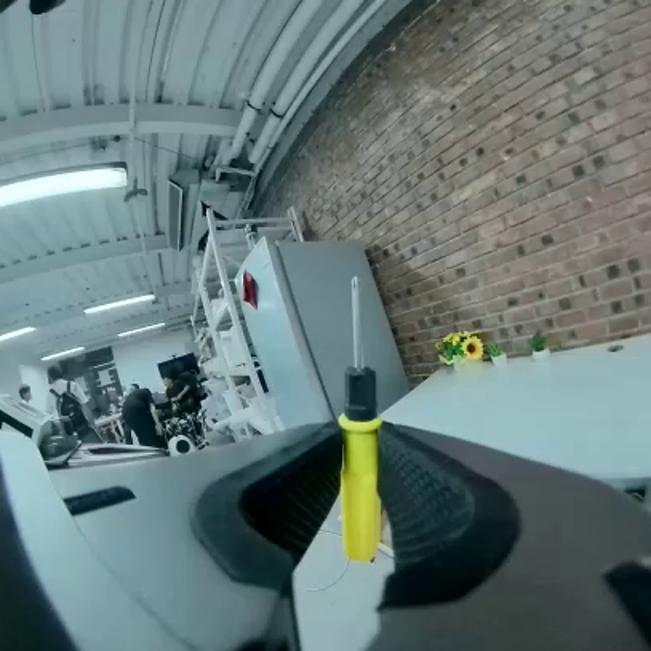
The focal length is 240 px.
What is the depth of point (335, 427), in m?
0.103
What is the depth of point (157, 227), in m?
2.393
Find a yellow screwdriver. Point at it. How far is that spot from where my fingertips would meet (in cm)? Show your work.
Where the fingertips would meet: pixel (343, 423), depth ≈ 10.7 cm
Yellow screwdriver: pixel (360, 472), depth ≈ 10.1 cm
Forward = object depth - fingertip depth = 10.1 - 10.7 = -0.6 cm
Right of the fingertips ≈ 0.8 cm
Down from the fingertips ≈ 2.4 cm
Total distance = sqrt(forward^2 + right^2 + down^2) = sqrt((-0.6)^2 + 0.8^2 + 2.4^2) = 2.6 cm
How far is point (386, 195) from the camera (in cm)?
113.6
